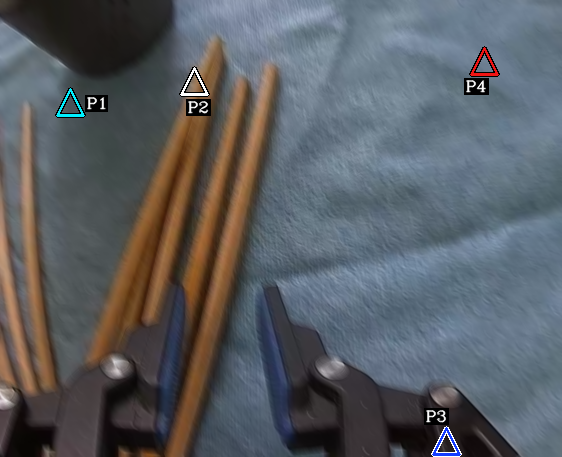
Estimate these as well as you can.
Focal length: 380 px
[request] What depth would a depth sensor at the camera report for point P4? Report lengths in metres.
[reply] Roughly 0.133 m
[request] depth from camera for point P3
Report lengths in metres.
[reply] Roughly 0.055 m
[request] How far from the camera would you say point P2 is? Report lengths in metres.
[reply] Roughly 0.154 m
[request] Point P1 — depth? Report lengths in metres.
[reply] Roughly 0.179 m
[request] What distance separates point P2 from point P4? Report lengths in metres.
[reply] Roughly 0.128 m
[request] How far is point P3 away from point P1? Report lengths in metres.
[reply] Roughly 0.220 m
